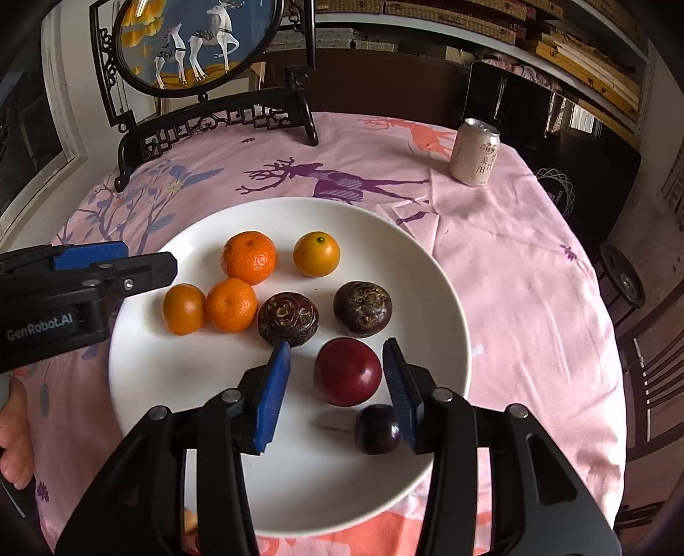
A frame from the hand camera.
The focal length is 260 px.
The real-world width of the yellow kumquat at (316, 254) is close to 3.6 cm.
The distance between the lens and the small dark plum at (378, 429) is 12.1 cm.
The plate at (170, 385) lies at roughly 15.0 cm from the camera.
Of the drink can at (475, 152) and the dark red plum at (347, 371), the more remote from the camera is the drink can.
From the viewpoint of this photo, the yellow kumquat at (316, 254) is 18.9 cm away.
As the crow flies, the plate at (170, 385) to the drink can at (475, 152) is 41.3 cm.
